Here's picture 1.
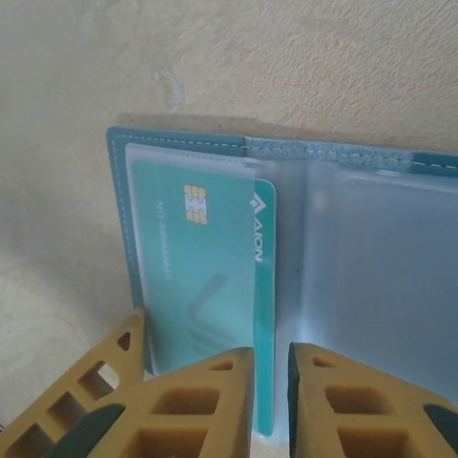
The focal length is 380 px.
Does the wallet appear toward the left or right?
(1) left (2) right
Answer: (2) right
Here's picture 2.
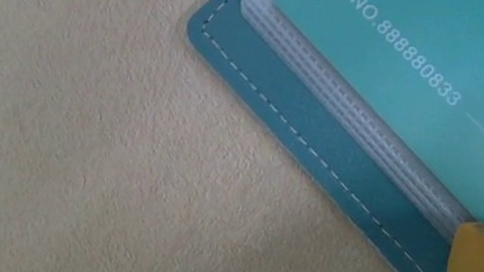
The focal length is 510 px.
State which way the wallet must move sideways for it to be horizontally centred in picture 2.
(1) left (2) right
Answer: (1) left
